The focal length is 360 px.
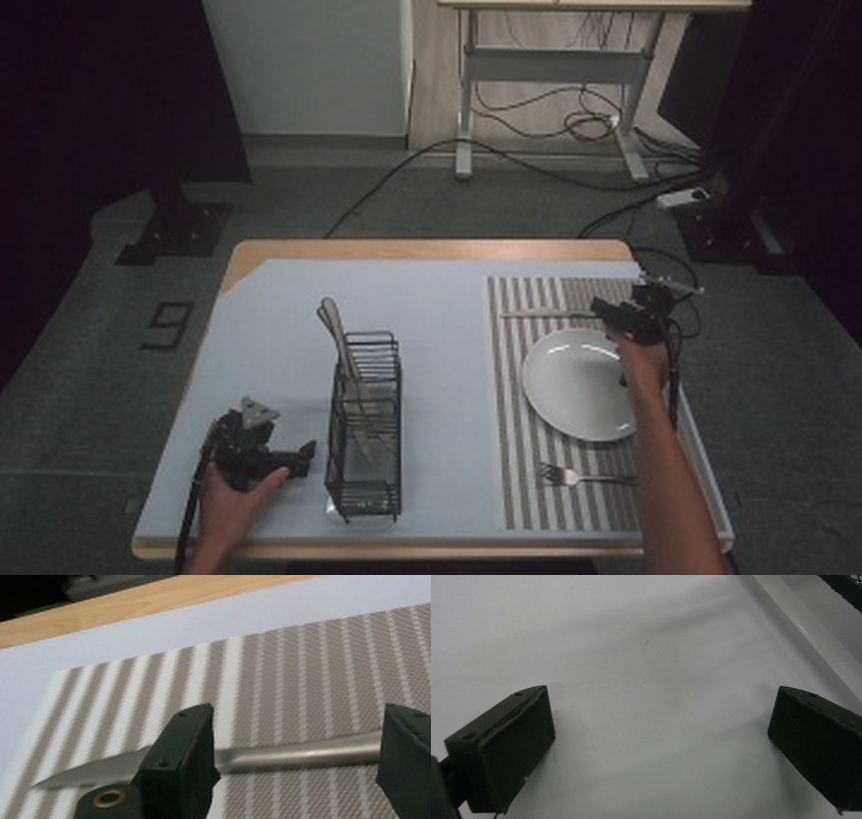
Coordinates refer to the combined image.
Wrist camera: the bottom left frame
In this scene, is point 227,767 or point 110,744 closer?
point 227,767

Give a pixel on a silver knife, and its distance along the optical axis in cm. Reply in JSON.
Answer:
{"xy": [315, 754], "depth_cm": 16.4}

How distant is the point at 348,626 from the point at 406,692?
6.0 centimetres

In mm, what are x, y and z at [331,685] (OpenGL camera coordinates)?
(62, 6, -189)

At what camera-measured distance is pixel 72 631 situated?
0.37 m

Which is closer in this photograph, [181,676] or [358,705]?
[358,705]

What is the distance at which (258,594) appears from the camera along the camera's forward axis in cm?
26.2

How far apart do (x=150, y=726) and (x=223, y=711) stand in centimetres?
4.6

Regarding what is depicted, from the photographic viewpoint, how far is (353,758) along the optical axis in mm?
156

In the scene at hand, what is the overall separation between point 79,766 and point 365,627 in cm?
18.6

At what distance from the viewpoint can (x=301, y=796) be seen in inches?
6.24

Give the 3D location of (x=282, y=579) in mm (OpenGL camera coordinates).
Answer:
(56, 96, -296)

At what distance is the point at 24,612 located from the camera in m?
1.52

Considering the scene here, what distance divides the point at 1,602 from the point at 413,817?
1688mm

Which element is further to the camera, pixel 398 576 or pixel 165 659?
pixel 165 659

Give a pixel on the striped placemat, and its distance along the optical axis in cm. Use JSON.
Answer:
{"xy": [331, 662], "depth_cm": 19.8}

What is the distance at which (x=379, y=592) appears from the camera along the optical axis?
0.708 feet

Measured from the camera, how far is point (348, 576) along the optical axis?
0.778 feet

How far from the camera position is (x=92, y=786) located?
21.4 centimetres
